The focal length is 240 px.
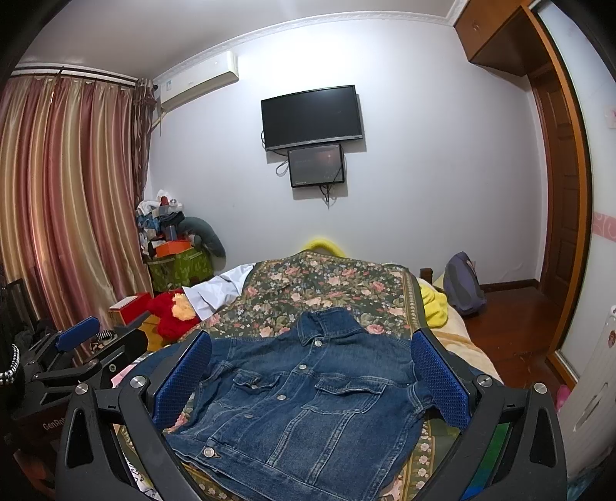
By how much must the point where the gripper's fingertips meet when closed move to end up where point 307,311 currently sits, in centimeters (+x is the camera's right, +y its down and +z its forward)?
(-0.9, 12.1, 58.9)

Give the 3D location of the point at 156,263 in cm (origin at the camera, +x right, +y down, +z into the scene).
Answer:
(-127.0, 2.8, 166.3)

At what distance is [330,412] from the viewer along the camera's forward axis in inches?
11.84

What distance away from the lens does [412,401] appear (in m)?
0.31

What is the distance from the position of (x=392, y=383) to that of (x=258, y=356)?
36.0 cm

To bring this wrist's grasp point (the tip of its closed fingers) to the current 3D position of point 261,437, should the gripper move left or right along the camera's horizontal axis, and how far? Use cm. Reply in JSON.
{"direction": "left", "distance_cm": 6.8}

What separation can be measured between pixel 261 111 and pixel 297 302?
1.64 metres

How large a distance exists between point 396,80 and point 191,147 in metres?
1.86

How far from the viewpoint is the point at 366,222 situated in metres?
1.75

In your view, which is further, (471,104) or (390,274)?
(471,104)

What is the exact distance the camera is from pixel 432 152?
1.48 metres

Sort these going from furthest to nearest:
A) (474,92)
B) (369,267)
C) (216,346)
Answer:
(474,92)
(369,267)
(216,346)

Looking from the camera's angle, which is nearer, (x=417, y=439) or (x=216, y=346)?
(x=417, y=439)

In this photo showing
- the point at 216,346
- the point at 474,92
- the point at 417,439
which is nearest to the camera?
the point at 417,439

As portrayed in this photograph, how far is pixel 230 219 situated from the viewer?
1.96 meters

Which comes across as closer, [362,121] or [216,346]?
[216,346]

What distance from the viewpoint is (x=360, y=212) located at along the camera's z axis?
5.711ft

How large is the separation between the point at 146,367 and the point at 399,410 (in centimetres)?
62.9

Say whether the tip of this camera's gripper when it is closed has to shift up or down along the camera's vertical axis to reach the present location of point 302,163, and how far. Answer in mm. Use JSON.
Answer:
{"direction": "up", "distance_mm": 748}

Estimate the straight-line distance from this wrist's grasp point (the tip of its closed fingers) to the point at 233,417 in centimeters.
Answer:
29.9

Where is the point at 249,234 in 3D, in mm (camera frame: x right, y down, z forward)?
(-517, -217, 1966)

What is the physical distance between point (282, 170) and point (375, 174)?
2.342 feet

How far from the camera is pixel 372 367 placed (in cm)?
45.5

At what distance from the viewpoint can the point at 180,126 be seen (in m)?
1.79

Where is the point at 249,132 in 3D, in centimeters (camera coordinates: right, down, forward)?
(-49.6, -104.6, 170.3)

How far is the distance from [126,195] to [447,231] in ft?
9.01

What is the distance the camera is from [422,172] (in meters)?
1.55
